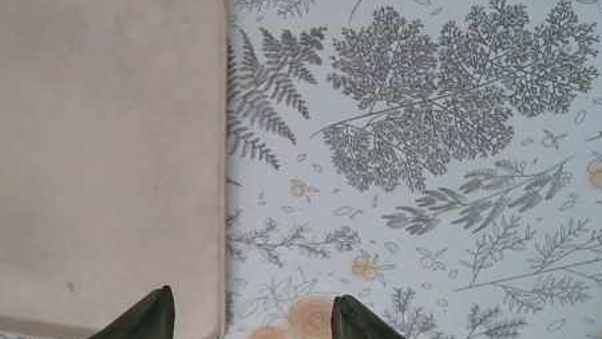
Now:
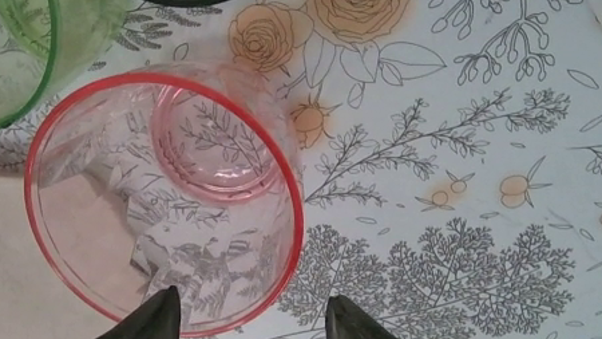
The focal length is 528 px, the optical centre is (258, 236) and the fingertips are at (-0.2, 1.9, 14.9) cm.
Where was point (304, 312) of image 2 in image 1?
[364, 95]
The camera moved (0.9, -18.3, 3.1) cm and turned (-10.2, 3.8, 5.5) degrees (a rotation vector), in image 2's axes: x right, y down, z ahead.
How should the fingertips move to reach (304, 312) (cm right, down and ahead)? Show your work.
Same point in image 1: (364, 95)
Lens distortion: small
Without the rotation = (364, 95) rotated by (10.2, -3.8, -5.5) degrees = (315, -18)
Disparity in y = -18 − 312 = -330 px
Pixels from centre = -18 − 236 = -254 px
Depth = (focal length × move down − pixels from centre × move ahead) ÷ disparity = (528 × (-18.3) − (-254) × 3.1) ÷ (-330) = (-9662.4 − (-787.4)) ÷ (-330) = -8875 ÷ (-330) = 26.9 cm
Right of the camera = (x − centre x) × depth ÷ focal length = (304 − 258) × 26.9 ÷ 528 = 2.3 cm
Down from the camera = (y − centre y) × depth ÷ focal length = (312 − 236) × 26.9 ÷ 528 = 3.9 cm
Offset = (right, down, depth) − fingertips = (2.3, 3.9, 26.9) − (-0.2, 1.9, 14.9) = (2.5, 2.0, 12.0) cm
Is that point where the fingertips would close? no
